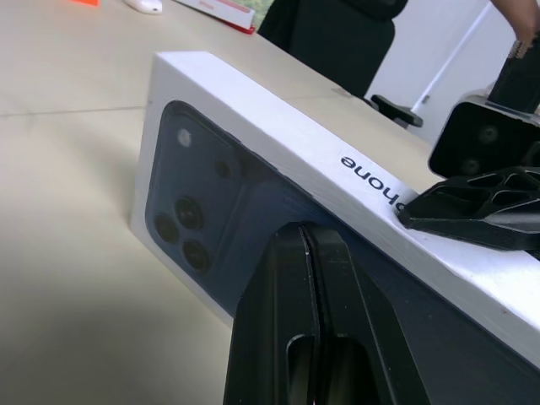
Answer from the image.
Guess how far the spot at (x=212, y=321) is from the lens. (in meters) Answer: 0.144 m, roughly.
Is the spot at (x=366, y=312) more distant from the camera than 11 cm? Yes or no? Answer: No
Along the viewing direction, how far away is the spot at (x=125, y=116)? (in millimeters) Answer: Its depth is about 238 mm.
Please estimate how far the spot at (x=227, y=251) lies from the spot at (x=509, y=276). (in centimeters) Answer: About 9.1 cm.
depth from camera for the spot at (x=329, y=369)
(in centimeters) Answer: Roughly 6.1 cm.
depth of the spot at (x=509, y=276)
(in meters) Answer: 0.094 m from the camera.
